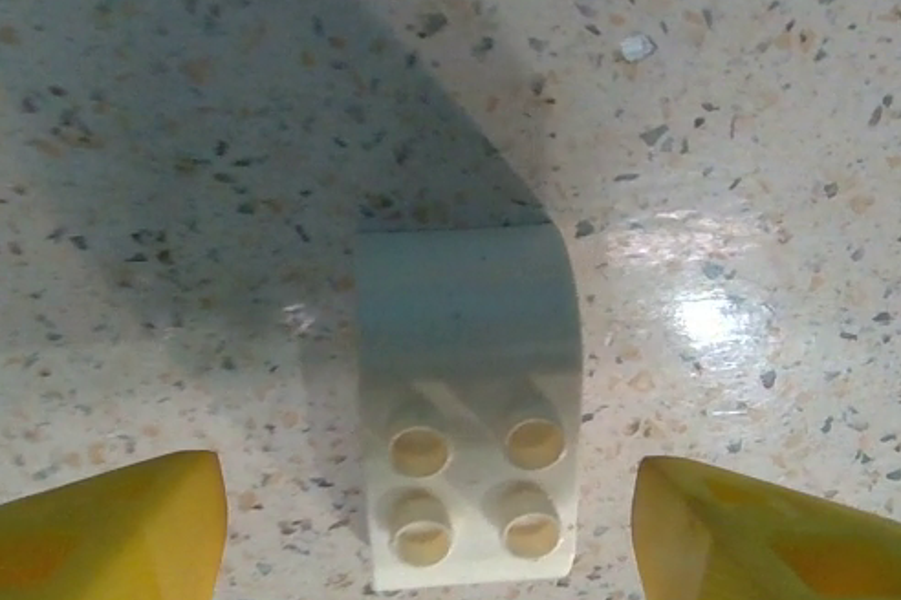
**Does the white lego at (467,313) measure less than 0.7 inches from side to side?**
no

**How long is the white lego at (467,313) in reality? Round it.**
2 inches

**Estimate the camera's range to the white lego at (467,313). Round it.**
4 inches

